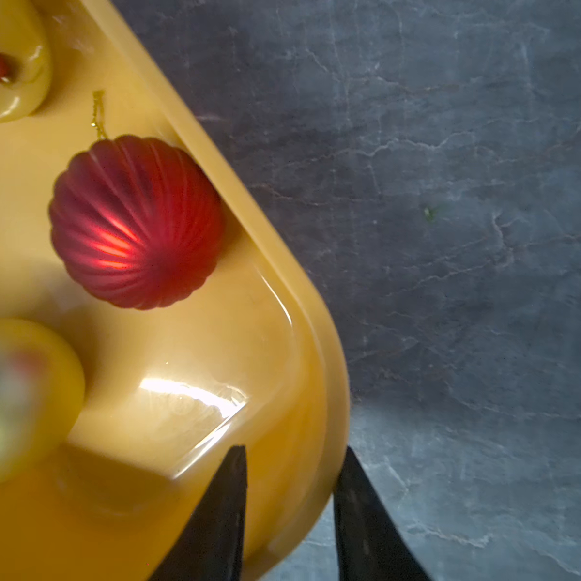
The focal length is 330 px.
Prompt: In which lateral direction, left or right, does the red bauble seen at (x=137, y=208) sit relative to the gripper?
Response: left

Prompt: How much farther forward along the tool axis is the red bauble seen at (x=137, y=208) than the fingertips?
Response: about 4.0 cm

